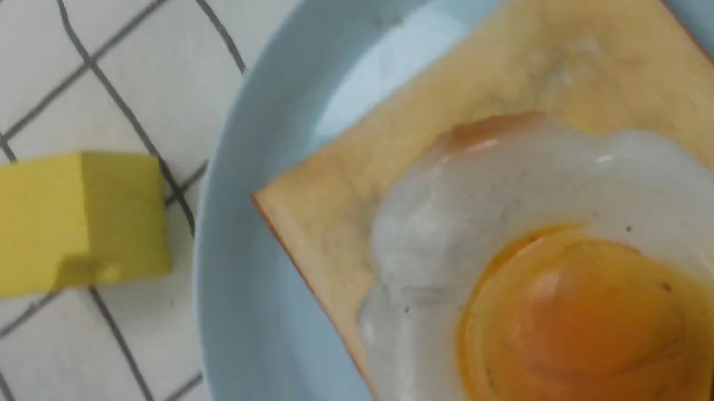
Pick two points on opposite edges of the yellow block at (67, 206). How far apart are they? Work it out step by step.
True size ≈ 3.5 cm
Opposite edges: (60, 156), (78, 285)
Apparent size = √((78 − 60)² + (285 − 156)²) = 130 px
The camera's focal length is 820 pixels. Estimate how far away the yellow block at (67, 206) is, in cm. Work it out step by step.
Depth = focal length × true size / apparent size = 820 × 3.5 / 130 = 22.1 cm
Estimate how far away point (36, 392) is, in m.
0.254
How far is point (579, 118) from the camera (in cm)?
19.5
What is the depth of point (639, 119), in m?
0.191
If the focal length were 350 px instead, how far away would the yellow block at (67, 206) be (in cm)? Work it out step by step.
Depth = focal length × true size / apparent size = 350 × 3.5 / 130 = 9.4 cm
